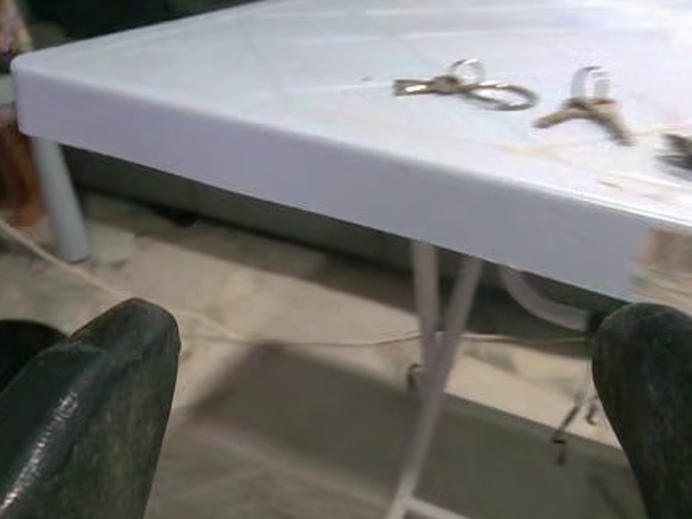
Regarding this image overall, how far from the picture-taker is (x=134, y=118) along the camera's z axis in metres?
0.371

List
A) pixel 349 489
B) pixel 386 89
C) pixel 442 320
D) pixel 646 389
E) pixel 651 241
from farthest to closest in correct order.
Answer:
pixel 349 489, pixel 442 320, pixel 386 89, pixel 651 241, pixel 646 389

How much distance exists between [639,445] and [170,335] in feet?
0.222

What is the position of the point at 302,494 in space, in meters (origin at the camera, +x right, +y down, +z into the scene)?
(-0.070, 0.372, 1.026)

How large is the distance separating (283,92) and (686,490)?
1.105 feet

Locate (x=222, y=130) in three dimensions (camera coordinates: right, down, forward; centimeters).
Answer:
(-6.5, -6.7, 34.6)

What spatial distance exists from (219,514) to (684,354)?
39.77 inches

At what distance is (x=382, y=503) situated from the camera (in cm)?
101.6

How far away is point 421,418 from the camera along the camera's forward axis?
0.833 m

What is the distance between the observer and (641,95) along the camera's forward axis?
1.337ft

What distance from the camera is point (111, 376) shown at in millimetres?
73

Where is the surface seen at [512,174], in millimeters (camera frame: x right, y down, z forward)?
(73, -37, 292)

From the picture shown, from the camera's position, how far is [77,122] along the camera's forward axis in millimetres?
388

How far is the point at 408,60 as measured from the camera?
1.500 feet

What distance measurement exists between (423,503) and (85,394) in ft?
2.865

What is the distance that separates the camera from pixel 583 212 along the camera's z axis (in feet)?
0.908

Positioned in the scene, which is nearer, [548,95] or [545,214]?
[545,214]

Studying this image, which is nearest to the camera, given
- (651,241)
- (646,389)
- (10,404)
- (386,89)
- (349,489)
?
(10,404)

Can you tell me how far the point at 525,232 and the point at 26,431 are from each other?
255mm

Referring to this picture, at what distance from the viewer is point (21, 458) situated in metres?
0.059

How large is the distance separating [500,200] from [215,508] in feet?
2.817

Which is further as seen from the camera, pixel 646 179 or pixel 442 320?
pixel 442 320

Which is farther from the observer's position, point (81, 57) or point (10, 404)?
point (81, 57)
